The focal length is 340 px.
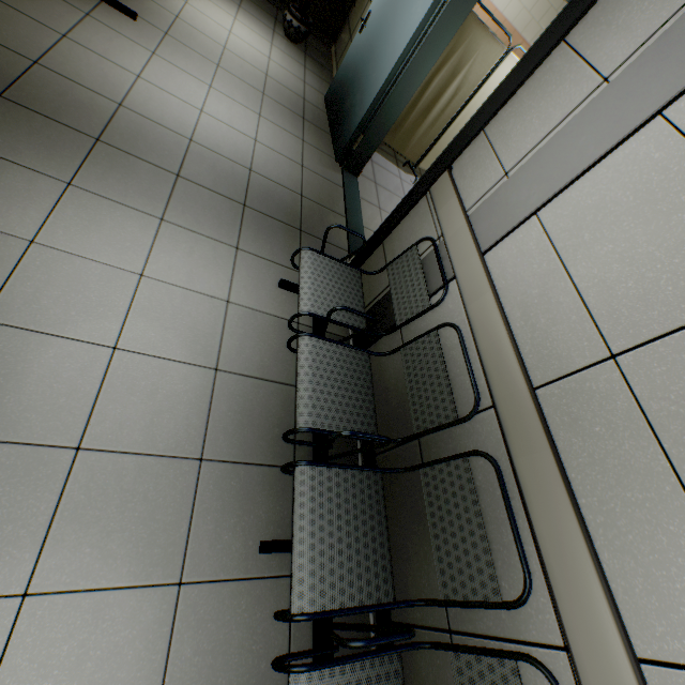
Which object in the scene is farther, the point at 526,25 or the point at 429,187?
the point at 526,25

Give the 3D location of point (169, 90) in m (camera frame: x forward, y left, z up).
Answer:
(2.96, 1.50, 2.18)

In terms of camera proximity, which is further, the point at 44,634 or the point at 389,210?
the point at 389,210

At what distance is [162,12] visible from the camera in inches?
139

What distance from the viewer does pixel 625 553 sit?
1018 mm

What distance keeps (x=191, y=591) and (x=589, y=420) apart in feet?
5.53

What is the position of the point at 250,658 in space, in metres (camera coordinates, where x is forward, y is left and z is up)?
(1.42, 0.38, -1.31)

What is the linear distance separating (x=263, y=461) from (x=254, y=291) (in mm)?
1148

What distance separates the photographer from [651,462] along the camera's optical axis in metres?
1.02

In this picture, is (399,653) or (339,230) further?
(339,230)

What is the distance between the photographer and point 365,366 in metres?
1.94

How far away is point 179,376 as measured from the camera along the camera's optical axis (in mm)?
1823

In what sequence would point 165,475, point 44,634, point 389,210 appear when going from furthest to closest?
point 389,210 > point 165,475 > point 44,634

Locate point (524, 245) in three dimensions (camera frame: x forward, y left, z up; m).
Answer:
(1.59, -0.85, 0.45)

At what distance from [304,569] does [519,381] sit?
1.10 m

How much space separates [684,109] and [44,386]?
8.81 ft

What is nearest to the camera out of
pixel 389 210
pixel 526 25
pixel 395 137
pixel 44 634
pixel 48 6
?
pixel 44 634

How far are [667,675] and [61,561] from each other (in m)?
1.92

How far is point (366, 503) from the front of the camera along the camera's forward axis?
1526mm

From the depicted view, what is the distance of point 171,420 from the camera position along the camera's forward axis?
170 centimetres

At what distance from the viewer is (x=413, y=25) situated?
9.86ft

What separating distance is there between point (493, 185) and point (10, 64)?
10.3 feet

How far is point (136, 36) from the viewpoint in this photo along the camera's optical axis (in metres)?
3.08
